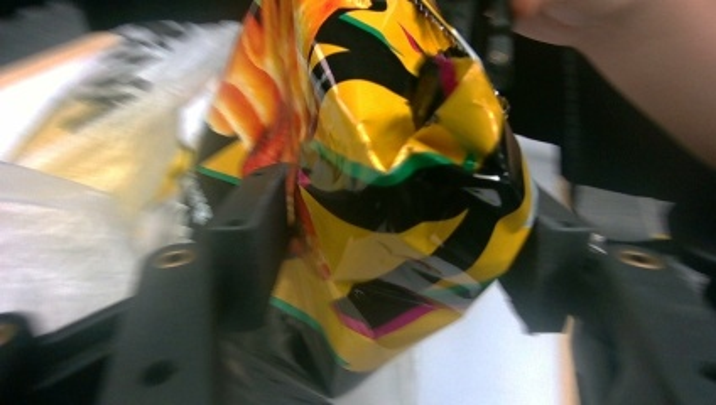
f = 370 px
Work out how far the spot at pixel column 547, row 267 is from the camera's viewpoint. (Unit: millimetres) Estimated at 77 mm.
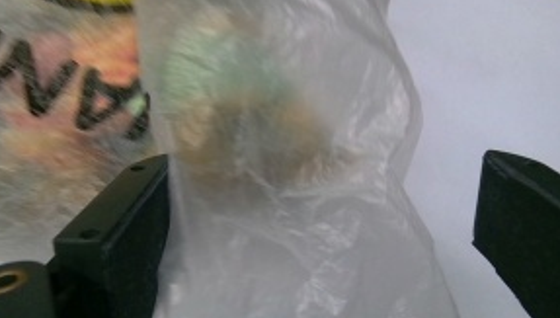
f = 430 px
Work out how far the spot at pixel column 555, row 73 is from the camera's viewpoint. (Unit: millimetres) Estimated at 255 mm.
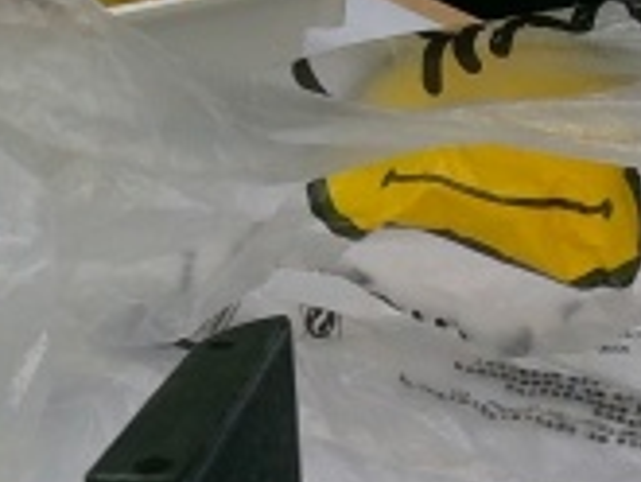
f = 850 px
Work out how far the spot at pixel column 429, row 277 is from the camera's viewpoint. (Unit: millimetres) Estimated at 243 mm.
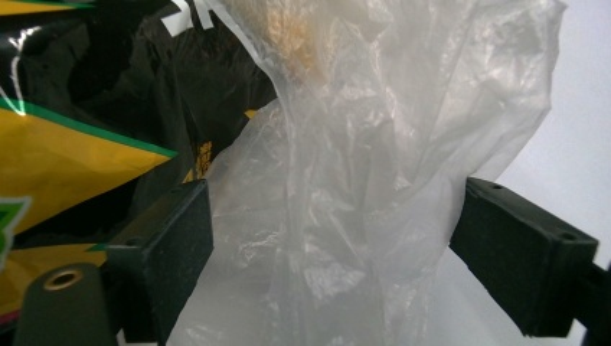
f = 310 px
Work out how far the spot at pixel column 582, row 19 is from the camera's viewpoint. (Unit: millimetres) Estimated at 242 mm.
